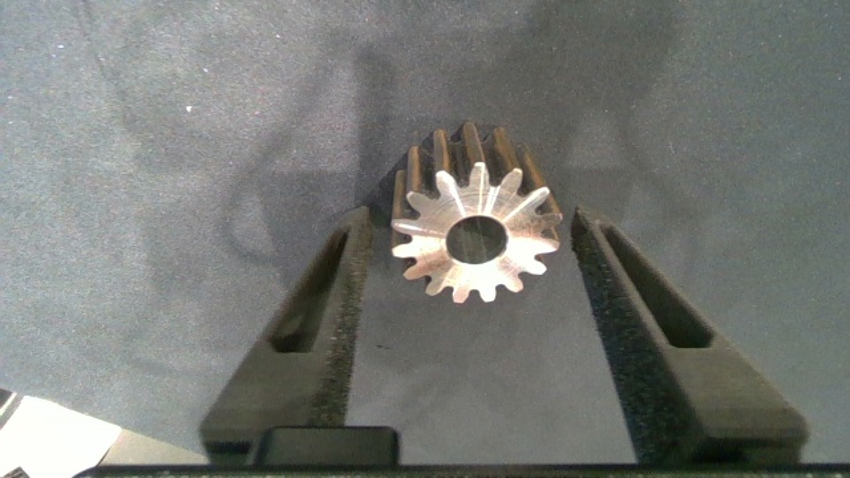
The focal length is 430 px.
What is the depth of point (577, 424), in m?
0.21
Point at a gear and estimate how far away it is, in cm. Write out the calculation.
Pixel: (476, 213)
Opposite edges: (393, 213), (559, 213)
Span in the image = 559 − 393 = 166 px
Real span ≈ 3.9 cm
Depth = focal length × real span ÷ span in the image = 430 × 3.9 ÷ 166 = 10.1 cm
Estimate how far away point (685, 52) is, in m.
0.11
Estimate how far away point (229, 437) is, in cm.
6.3
